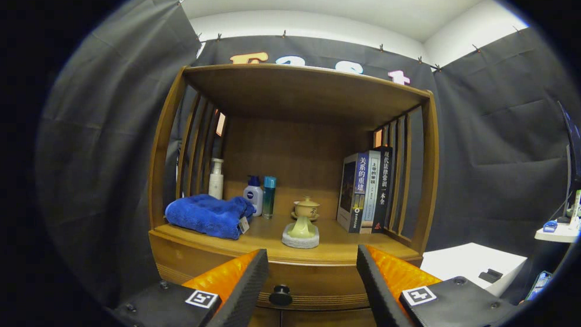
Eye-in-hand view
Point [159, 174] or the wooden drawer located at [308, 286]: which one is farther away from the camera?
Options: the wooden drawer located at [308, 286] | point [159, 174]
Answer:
point [159, 174]
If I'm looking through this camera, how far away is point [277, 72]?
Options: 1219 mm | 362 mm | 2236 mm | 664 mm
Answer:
362 mm
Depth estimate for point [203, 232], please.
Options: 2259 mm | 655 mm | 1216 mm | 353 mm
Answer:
353 mm
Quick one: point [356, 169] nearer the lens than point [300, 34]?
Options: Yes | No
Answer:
Yes
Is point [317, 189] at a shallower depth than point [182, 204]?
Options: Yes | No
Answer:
No
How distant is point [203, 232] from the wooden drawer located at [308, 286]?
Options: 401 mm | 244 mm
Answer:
244 mm
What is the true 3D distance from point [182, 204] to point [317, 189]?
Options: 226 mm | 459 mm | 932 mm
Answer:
459 mm
